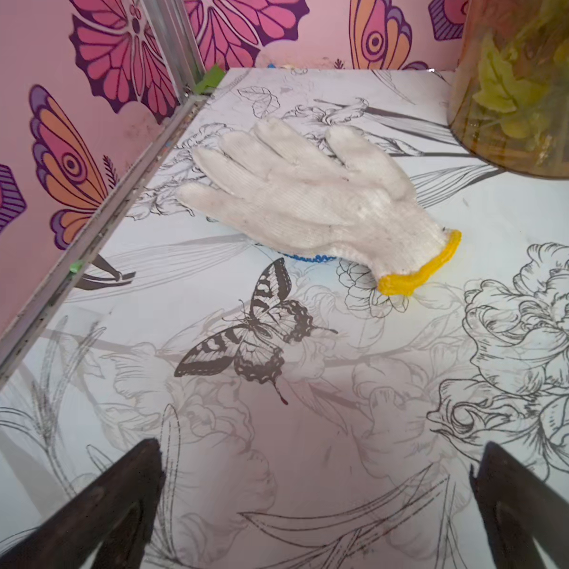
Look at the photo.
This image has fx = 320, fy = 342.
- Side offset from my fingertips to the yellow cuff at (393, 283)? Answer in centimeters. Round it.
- Right: 4 cm.
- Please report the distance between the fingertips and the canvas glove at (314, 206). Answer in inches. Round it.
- ~6 in.
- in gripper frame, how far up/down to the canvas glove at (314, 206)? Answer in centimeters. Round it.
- Up: 3 cm.
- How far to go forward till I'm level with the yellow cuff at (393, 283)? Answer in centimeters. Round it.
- ~9 cm.
